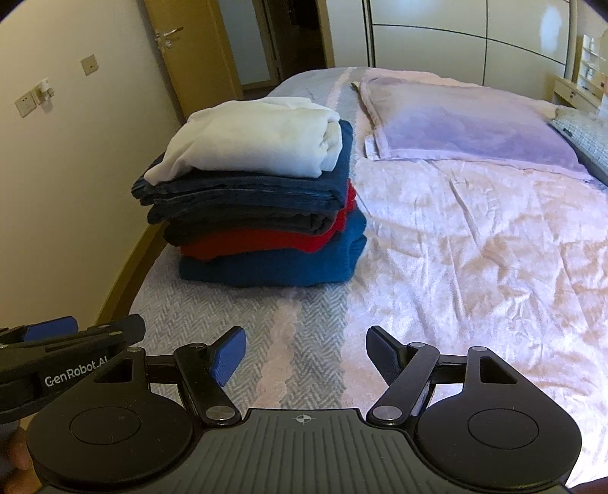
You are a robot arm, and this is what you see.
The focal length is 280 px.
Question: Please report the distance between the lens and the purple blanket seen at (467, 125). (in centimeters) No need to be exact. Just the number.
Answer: 55

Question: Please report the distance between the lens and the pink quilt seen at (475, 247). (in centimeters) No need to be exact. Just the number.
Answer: 40

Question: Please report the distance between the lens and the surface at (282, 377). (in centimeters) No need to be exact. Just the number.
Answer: 31

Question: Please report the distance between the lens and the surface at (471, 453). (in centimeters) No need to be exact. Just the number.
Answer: 4

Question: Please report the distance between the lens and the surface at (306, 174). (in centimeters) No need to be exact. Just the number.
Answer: 28

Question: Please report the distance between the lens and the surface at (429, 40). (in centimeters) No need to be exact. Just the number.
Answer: 143

